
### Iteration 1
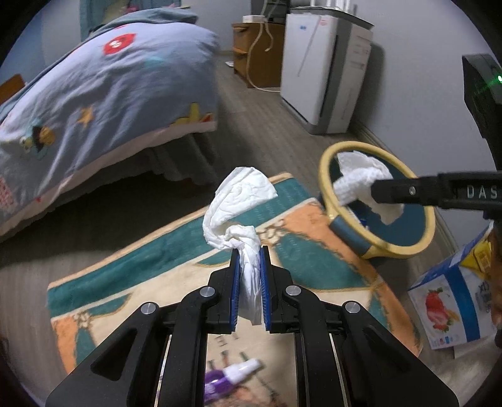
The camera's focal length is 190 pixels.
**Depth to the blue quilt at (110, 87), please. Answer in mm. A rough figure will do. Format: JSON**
{"value_mm": 234}


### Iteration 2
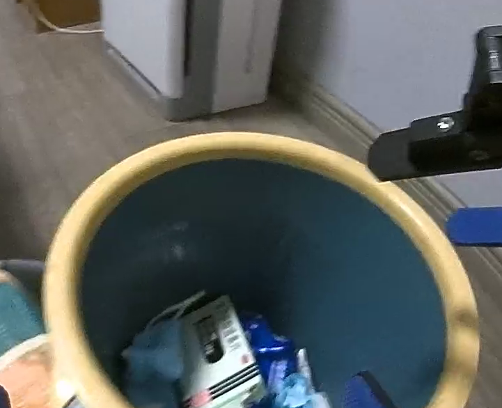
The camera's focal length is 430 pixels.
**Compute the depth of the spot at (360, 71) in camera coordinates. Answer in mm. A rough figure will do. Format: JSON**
{"value_mm": 752}

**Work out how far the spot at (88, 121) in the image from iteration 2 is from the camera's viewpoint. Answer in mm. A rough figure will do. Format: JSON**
{"value_mm": 781}


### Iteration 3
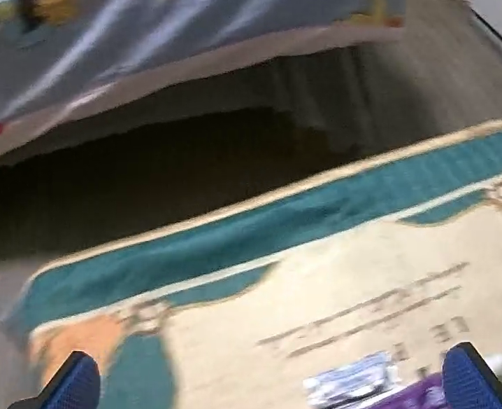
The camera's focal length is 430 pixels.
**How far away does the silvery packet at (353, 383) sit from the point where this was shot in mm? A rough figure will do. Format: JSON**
{"value_mm": 252}

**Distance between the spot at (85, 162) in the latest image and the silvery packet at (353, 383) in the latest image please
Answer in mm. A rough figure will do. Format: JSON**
{"value_mm": 737}


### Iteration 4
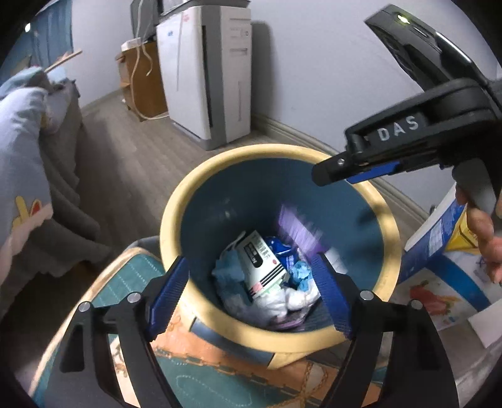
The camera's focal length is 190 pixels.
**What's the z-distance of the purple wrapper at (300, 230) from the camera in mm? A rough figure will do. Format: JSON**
{"value_mm": 355}

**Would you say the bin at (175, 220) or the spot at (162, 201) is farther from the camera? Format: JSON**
{"value": "spot at (162, 201)"}

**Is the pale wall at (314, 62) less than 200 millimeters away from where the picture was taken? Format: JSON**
{"value": false}

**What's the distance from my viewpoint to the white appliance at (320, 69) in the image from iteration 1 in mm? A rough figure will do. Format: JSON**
{"value_mm": 586}

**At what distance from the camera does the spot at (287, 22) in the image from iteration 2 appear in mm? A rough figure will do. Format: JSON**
{"value_mm": 859}

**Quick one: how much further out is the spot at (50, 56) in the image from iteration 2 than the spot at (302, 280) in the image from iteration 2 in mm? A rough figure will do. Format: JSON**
{"value_mm": 601}

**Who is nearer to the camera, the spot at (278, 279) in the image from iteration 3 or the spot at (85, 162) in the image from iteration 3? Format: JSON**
{"value": "spot at (278, 279) in the image from iteration 3"}

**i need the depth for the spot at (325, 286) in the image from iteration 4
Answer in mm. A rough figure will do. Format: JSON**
{"value_mm": 92}

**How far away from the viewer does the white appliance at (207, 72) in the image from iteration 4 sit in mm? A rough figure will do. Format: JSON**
{"value_mm": 509}

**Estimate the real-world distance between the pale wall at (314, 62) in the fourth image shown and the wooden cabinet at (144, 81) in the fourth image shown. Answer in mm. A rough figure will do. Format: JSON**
{"value_mm": 928}

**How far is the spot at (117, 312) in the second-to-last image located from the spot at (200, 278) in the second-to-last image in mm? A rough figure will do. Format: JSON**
{"value_mm": 72}

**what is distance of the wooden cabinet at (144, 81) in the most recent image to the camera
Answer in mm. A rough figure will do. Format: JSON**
{"value_mm": 819}

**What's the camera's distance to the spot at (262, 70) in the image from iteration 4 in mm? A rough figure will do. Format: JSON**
{"value_mm": 638}

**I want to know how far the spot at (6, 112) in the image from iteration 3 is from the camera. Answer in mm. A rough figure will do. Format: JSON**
{"value_mm": 542}

